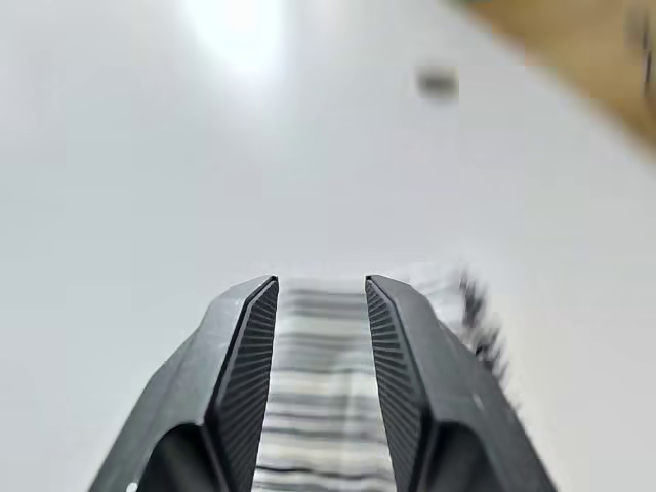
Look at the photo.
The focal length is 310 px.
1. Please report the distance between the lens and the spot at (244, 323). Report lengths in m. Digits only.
0.071
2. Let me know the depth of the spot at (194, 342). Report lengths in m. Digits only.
0.067
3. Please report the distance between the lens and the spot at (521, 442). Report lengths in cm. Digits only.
5.1
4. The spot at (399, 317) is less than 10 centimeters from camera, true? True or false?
True.
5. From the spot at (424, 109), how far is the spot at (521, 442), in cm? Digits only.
35.5
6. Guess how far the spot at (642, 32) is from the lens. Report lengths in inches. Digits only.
16.2
